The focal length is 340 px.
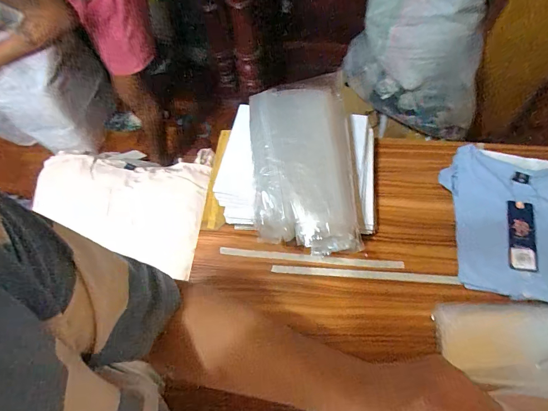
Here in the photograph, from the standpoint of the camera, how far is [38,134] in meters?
1.509

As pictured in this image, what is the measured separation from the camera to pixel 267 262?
58.8cm

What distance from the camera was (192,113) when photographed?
1587 mm

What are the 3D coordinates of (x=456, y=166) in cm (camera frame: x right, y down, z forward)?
(33.4, -7.2, 59.0)

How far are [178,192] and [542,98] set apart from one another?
4.972 feet

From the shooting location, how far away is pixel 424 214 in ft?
1.959

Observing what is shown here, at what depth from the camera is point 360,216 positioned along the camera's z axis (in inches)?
22.25

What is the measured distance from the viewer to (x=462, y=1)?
3.425ft

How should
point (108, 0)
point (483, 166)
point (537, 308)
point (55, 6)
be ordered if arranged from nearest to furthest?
point (537, 308), point (483, 166), point (55, 6), point (108, 0)

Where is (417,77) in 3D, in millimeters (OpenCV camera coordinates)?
(528, -468, 1196)

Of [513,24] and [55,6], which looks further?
[513,24]

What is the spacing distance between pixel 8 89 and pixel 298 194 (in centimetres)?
133.5

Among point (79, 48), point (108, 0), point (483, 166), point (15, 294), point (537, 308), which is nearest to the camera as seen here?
point (15, 294)

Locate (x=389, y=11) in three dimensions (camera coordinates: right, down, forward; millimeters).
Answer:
(393, -662, 1124)

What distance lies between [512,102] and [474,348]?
1.366m

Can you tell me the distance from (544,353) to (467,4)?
105.4cm

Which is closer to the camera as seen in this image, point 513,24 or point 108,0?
point 108,0

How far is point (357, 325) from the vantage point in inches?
20.81

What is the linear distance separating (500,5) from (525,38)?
0.195m

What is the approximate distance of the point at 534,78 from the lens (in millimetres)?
1282

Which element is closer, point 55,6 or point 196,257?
point 196,257

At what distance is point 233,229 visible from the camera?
612 mm

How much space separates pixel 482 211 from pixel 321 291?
31.2cm
